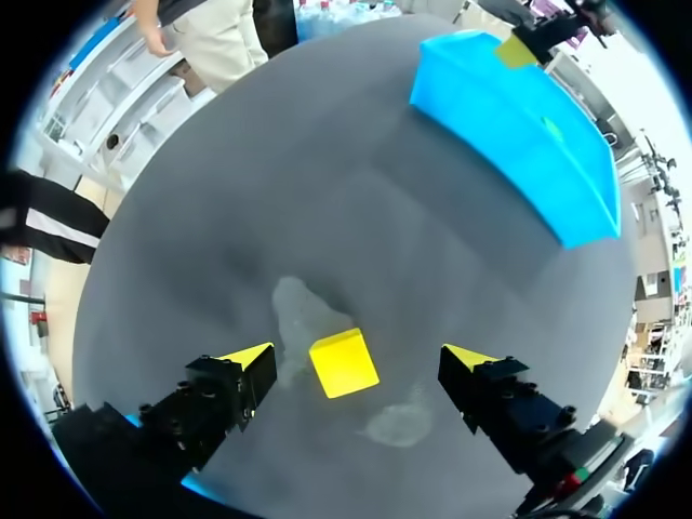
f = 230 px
### please estimate depth for point (422,96)
Give it in inches.
6.0

### Tell me the distance between point (369,244) and point (422,96). Give it in inches.
5.6

### Estimate the true distance between point (396,441) and point (408,221). Give it in inches.
6.6

### How far does the camera sit from point (369,244)? Give it in inches.
6.0

### dist point (535,296) to point (240,395)? Give it in inches.
8.7

